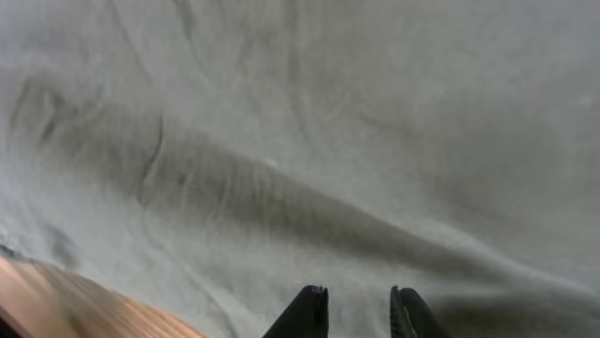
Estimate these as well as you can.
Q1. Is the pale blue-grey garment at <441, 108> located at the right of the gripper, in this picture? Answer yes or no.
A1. yes

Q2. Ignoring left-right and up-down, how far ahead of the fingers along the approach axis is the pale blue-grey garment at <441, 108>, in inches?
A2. 1.6 in

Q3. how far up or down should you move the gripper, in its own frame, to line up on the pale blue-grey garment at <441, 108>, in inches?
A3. up by 1.3 in

